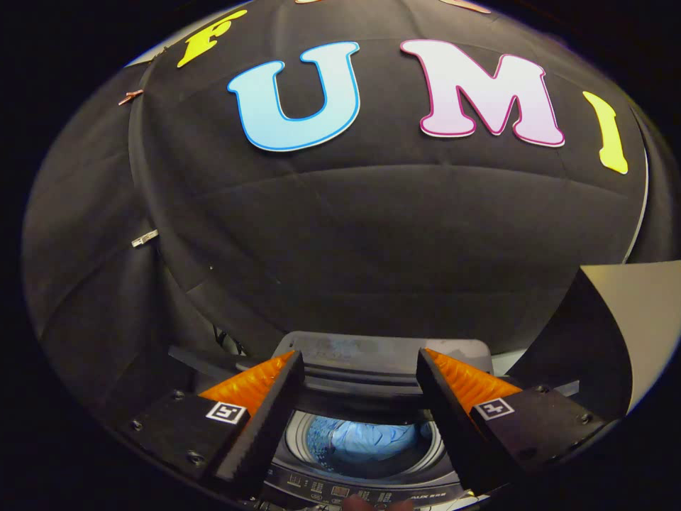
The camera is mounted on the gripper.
<question>How far into the scene is the spot at column 287, row 237, counting from the camera? Tell me briefly.</question>
<answer>About 59.1 centimeters from the camera.</answer>
<question>I need to know: is the spot at column 427, row 245 nearer the camera than the spot at column 333, row 298 is? Answer yes or no.</question>
<answer>Yes</answer>
<question>which one closer to camera, the spot at column 477, row 235 or the spot at column 460, row 306? Answer in a sentence.</question>
<answer>The spot at column 477, row 235 is closest.</answer>
<question>Along the viewing direction, how far away is the spot at column 539, row 267? Tell me briefly.</question>
<answer>Looks like 45.1 centimeters.</answer>
<question>From the camera, how far is the spot at column 315, row 231? Tell me briefly.</question>
<answer>56.1 centimeters.</answer>
<question>If I drew a straight line from the spot at column 427, row 245 to the spot at column 460, row 306, how long would it be? Tell me briefly.</question>
<answer>Approximately 25.7 centimeters.</answer>
